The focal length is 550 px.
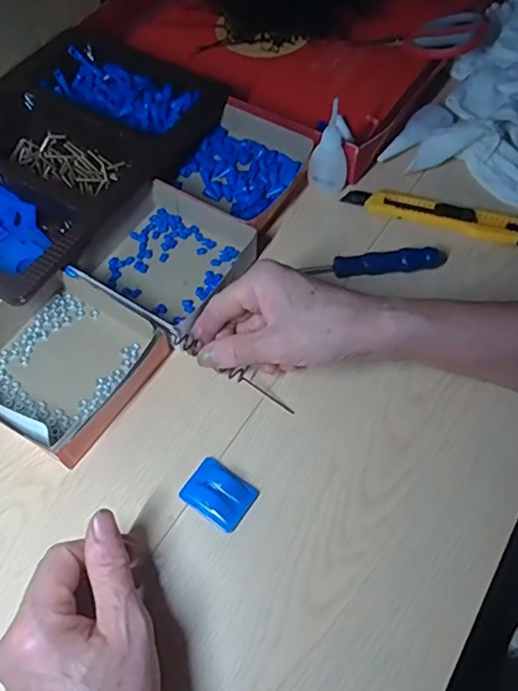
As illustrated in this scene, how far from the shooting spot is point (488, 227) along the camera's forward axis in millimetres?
485

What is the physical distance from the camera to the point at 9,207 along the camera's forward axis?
489mm

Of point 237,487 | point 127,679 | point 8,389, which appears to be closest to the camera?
point 127,679

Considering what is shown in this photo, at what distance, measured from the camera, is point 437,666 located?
341mm

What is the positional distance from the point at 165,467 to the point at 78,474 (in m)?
0.06

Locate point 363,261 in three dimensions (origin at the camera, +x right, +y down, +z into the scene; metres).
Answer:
(0.088, -0.070, 0.466)

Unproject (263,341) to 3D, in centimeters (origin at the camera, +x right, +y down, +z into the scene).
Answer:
(0.3, -0.2, 36.9)

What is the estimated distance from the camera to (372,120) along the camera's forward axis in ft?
1.83

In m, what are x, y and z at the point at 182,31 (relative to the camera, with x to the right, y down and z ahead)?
(-0.086, -0.356, 0.629)

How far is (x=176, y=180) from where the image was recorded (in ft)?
1.73

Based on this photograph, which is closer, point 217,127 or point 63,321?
point 63,321

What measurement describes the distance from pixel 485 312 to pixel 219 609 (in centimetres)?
25.9

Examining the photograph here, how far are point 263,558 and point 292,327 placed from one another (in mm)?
155

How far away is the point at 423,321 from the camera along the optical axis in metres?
0.36

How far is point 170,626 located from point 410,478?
188 mm

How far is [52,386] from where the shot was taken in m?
0.43

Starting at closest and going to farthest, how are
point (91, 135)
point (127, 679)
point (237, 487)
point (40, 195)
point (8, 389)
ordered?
point (127, 679) < point (237, 487) < point (8, 389) < point (40, 195) < point (91, 135)

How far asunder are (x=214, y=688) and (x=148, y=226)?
36.2cm

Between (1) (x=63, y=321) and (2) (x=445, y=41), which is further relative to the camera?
(2) (x=445, y=41)

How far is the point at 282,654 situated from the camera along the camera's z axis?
1.129 feet

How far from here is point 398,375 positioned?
429mm

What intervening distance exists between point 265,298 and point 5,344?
0.22 meters

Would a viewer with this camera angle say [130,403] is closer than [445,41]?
Yes
